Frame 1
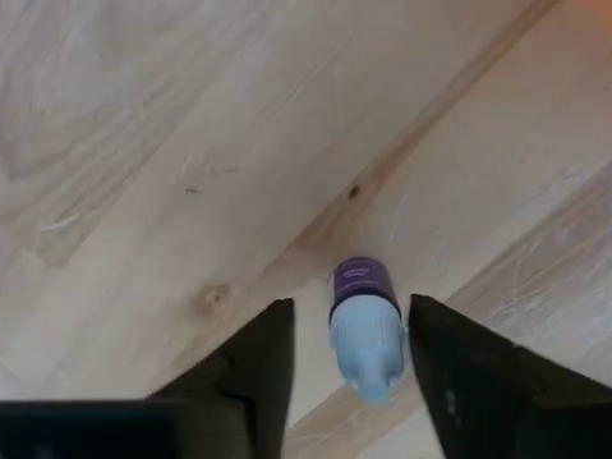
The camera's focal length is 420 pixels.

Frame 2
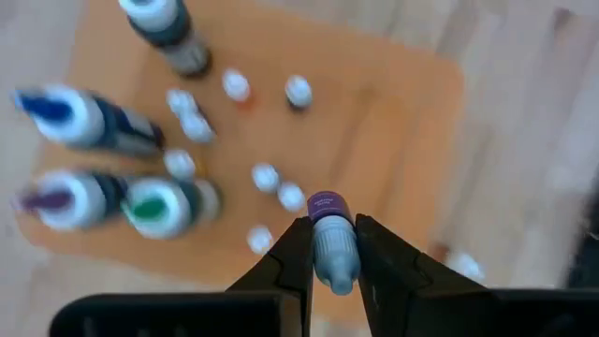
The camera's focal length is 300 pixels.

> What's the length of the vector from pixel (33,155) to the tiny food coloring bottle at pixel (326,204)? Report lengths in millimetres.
263
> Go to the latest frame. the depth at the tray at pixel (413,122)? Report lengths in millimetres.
267
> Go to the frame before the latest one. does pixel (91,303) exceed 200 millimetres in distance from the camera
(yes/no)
no
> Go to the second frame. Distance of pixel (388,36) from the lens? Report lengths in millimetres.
268
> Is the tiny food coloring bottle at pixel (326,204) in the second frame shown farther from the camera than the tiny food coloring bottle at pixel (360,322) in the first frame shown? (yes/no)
yes
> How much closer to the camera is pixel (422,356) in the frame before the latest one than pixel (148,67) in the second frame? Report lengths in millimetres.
158
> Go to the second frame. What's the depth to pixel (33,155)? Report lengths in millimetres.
244
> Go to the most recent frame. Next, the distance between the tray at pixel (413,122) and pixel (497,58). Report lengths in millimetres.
101
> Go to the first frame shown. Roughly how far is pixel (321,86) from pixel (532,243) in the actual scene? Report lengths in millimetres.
77
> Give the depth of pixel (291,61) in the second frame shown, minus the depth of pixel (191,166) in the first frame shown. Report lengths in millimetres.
142
